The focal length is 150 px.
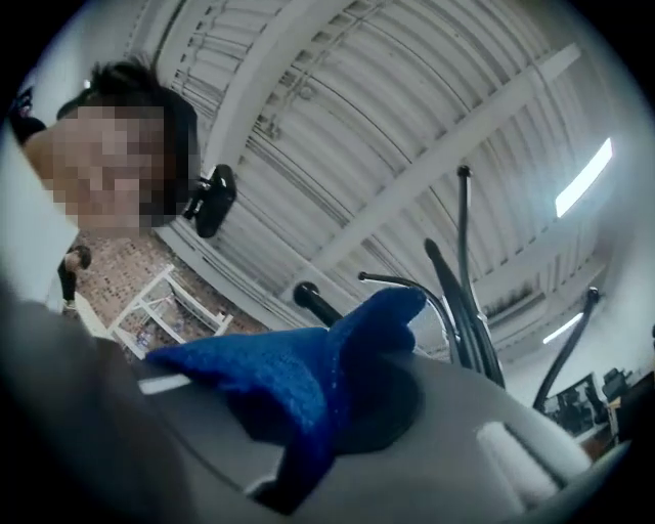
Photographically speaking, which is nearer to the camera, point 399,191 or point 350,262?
point 399,191

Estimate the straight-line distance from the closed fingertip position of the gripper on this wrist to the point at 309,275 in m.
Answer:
1.845

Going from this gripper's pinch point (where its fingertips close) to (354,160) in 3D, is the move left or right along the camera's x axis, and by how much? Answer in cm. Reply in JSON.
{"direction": "right", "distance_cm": 22.4}

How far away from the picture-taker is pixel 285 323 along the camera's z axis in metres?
2.601

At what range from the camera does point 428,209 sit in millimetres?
1354

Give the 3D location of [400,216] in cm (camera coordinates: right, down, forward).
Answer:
(71.0, -42.2, 147.3)

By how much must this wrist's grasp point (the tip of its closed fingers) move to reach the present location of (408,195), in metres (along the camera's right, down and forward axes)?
(0.628, -0.547, 1.006)

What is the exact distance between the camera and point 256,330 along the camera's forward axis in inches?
87.83

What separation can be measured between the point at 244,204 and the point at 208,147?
830 millimetres

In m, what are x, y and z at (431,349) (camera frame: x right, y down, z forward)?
(2.126, 1.948, 2.658)

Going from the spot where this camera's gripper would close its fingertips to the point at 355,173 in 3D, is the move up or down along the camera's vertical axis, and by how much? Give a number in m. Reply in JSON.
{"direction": "up", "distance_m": 0.852}

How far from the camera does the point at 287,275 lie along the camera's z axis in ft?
8.003

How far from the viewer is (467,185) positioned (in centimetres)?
18.0

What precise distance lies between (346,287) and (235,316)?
1814 mm

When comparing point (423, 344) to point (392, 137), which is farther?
point (423, 344)

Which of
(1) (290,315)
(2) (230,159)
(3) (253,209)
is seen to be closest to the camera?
(2) (230,159)

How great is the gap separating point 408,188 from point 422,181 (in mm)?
118

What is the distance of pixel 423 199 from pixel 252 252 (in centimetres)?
243.5

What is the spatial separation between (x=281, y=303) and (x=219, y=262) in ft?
3.786

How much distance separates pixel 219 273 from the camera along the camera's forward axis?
2316 millimetres

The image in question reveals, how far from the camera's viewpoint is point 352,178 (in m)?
1.386

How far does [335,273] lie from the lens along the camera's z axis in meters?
2.146

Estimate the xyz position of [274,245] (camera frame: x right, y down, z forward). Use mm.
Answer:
(-802, -181, 2127)

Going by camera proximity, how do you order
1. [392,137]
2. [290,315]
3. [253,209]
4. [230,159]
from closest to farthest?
[392,137], [230,159], [253,209], [290,315]

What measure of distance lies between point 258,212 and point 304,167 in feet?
2.864

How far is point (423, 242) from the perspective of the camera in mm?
1558
